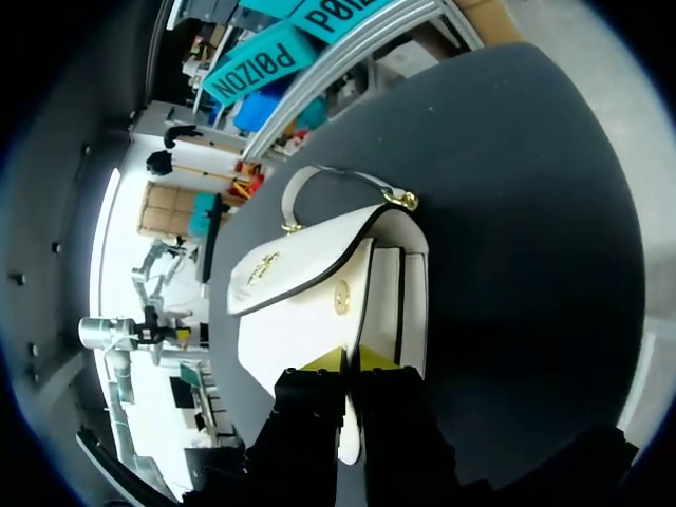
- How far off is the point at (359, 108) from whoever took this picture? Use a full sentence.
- The distance between the lens and the point at (359, 108) is 8.6 in.
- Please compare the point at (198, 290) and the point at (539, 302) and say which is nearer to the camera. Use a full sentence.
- Looking at the point at (198, 290) and the point at (539, 302), what sits nearer the lens is the point at (539, 302).
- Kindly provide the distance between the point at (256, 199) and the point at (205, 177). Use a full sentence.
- The segment joining the point at (256, 199) and the point at (205, 177) has a length of 129.2 in.
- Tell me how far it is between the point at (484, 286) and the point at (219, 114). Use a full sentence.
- Between the point at (484, 286) and the point at (219, 114), the distance is 151.8 in.
